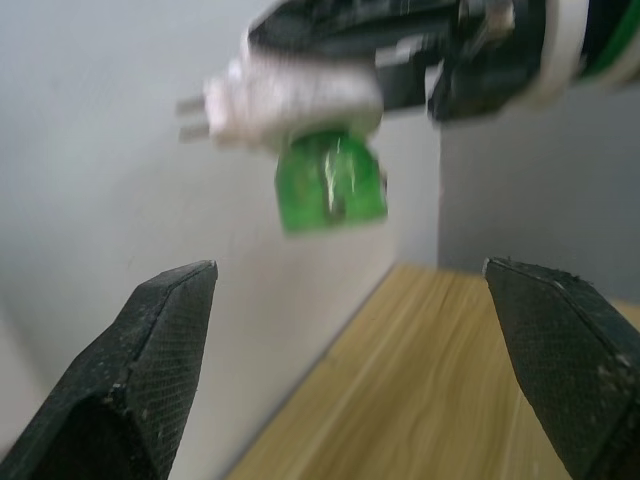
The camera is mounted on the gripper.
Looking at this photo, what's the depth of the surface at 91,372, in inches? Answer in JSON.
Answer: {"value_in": 2.4}
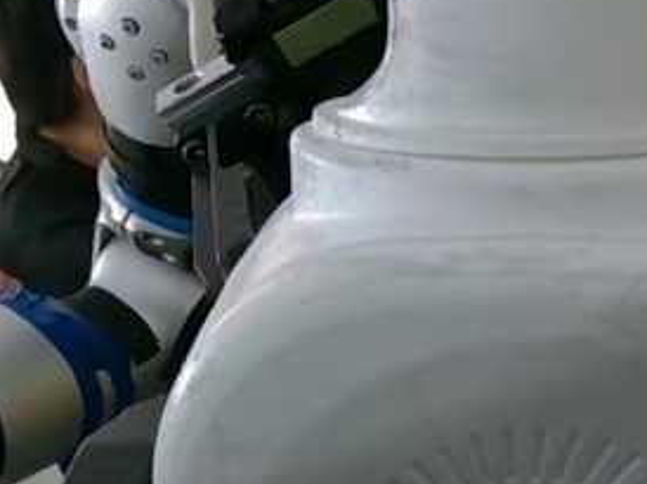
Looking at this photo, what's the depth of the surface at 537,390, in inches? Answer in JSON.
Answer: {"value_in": 2.5}
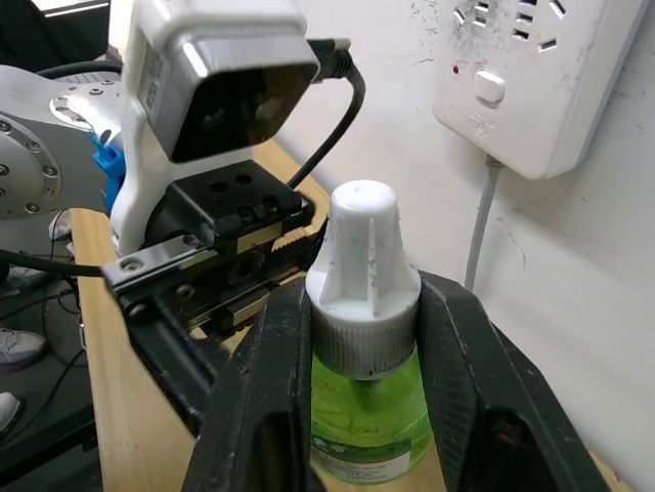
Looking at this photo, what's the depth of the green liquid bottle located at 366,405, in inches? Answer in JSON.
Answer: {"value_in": 3.7}
